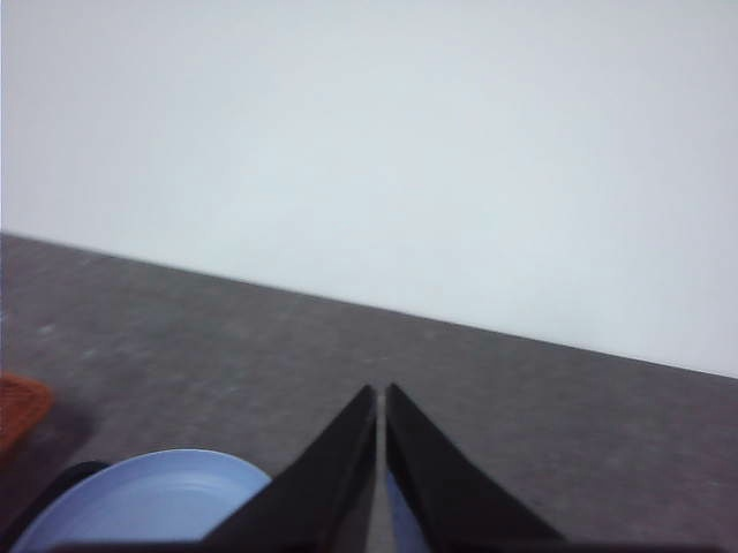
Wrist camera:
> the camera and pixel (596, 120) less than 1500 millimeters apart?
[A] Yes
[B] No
A
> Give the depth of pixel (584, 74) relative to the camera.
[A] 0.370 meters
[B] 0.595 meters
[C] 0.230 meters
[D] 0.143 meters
B
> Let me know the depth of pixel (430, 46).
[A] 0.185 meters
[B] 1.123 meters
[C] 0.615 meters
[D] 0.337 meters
C
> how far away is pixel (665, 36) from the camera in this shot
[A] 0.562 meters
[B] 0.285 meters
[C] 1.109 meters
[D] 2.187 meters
A
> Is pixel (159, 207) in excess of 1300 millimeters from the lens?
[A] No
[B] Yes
A
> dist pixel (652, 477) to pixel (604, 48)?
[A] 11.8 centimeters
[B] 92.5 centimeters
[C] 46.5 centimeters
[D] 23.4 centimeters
C
